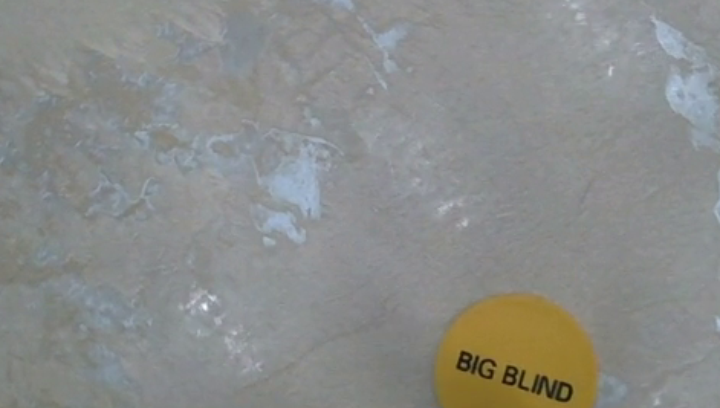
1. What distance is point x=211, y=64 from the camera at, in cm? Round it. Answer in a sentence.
Point x=211, y=64 has a depth from the camera of 22 cm.
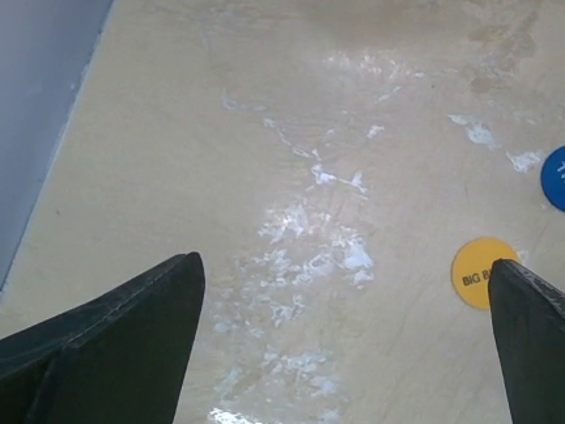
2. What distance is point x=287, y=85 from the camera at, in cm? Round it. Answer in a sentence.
Point x=287, y=85 has a depth from the camera of 41 cm.
